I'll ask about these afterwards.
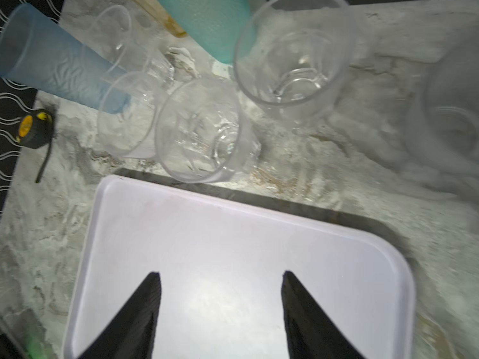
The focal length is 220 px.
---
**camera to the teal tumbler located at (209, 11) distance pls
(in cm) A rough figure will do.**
about 20 centimetres

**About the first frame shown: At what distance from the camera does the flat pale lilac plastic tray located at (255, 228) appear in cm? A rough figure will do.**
about 23 centimetres

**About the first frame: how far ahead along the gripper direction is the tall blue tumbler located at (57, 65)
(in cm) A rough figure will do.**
about 24 centimetres

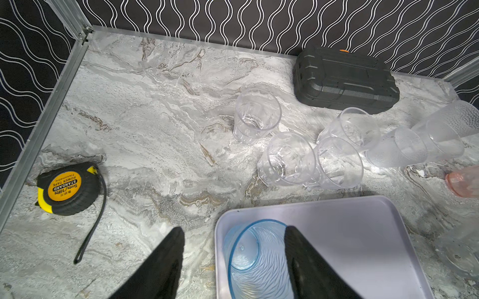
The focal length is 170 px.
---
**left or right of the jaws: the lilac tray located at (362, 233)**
right

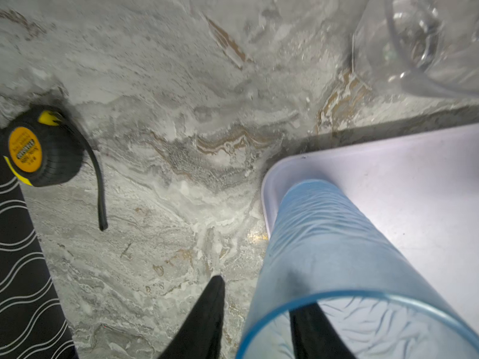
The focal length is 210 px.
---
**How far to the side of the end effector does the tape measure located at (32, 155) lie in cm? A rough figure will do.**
22 centimetres to the left

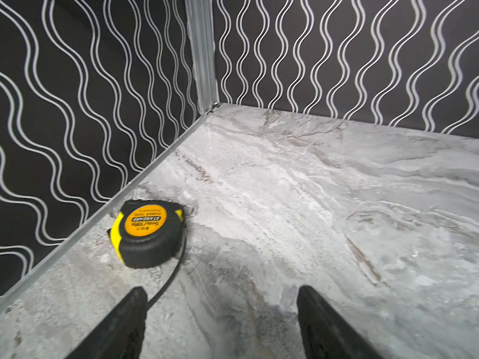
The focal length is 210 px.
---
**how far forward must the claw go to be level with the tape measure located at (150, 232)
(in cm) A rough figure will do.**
about 10 centimetres

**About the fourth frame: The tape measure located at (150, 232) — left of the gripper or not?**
yep

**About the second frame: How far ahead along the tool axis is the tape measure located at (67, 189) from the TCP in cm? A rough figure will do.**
about 13 centimetres

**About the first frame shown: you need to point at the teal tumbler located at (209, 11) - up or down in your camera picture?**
up

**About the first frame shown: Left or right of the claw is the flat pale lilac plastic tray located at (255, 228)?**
right

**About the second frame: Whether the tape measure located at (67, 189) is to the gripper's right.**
nope

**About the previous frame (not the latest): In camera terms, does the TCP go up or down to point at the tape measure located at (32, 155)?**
up

